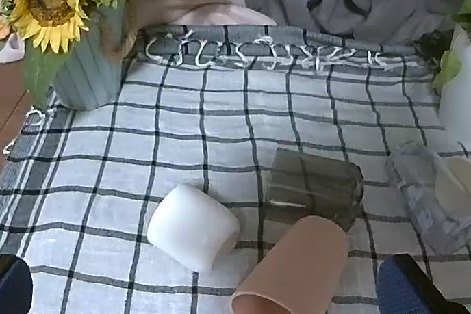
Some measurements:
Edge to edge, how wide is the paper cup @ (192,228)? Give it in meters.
0.075
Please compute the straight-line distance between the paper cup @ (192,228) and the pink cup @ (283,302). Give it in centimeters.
10.8
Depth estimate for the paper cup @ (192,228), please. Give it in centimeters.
35.9
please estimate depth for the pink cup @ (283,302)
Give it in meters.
0.286
